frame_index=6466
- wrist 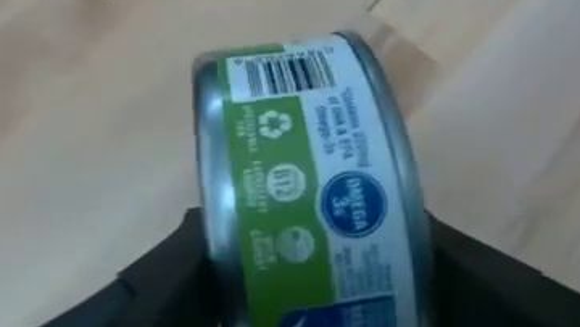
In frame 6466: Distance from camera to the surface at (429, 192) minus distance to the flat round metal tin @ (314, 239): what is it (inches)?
Just about 3.8 in.
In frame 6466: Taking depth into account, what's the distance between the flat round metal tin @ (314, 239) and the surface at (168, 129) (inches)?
About 4.3 in apart.
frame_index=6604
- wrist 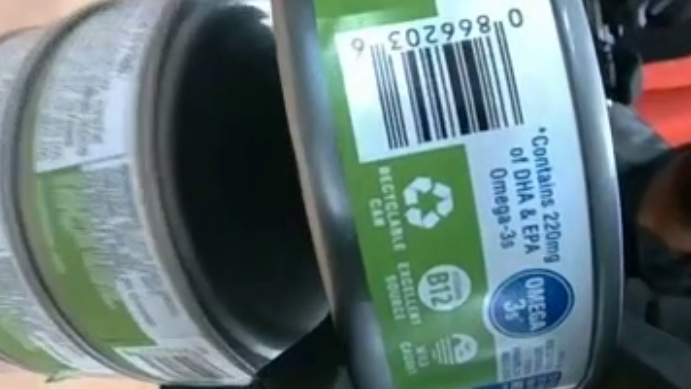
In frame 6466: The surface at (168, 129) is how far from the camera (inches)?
7.0 in, roughly.
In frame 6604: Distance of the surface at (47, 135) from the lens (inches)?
That's 4.3 in.
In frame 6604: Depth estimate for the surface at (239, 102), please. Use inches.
I'd estimate 4.4 in.
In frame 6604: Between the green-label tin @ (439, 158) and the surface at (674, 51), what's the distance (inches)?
Roughly 70.1 in in a straight line.
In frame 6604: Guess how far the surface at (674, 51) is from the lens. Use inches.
Roughly 62.5 in.
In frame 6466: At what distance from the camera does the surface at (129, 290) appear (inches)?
Around 2.7 in.
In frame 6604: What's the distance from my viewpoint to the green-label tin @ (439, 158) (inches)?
The depth is 2.9 in.
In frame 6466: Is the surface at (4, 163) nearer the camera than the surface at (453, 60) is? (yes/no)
yes
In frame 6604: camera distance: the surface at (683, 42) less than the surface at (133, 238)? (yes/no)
no
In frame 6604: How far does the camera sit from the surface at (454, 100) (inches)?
It's about 2.9 in away.
